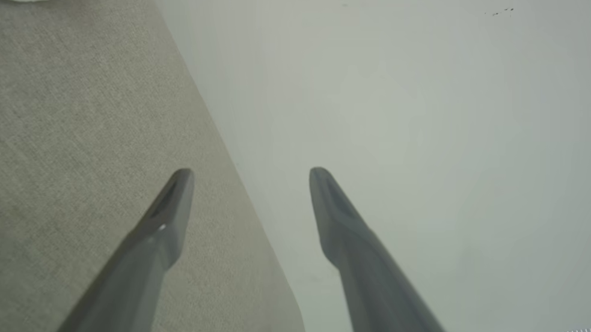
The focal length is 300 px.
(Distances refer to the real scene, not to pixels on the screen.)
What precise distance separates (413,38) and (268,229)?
0.569m

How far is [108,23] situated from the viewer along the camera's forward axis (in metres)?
0.229

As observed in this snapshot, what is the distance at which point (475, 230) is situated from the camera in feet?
2.755

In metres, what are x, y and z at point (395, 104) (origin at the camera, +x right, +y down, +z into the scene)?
(0.203, -0.127, 0.622)

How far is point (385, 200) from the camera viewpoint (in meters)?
0.769

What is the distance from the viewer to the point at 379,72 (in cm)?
58.3

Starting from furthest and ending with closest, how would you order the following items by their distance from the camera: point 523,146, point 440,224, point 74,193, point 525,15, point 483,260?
point 483,260
point 440,224
point 523,146
point 525,15
point 74,193

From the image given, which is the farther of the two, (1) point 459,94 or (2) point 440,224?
(2) point 440,224

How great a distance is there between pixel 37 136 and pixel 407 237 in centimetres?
85.9

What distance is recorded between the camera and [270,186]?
0.734 meters

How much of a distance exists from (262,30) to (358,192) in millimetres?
442

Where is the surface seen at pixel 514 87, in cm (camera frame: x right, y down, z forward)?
(43.1, -15.6, 61.2)

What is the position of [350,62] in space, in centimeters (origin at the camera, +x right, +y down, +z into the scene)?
(10.4, -19.8, 56.9)

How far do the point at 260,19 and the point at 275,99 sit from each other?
0.156m

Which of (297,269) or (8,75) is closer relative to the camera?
(8,75)

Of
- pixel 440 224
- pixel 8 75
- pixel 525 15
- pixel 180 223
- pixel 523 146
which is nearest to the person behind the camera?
pixel 180 223

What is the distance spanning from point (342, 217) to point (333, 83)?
541 millimetres

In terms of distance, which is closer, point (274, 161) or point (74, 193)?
point (74, 193)

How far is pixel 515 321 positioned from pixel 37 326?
4.277 feet

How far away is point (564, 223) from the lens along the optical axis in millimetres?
831

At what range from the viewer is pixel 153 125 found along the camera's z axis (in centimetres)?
26.0

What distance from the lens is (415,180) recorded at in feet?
2.415

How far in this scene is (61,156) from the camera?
162mm
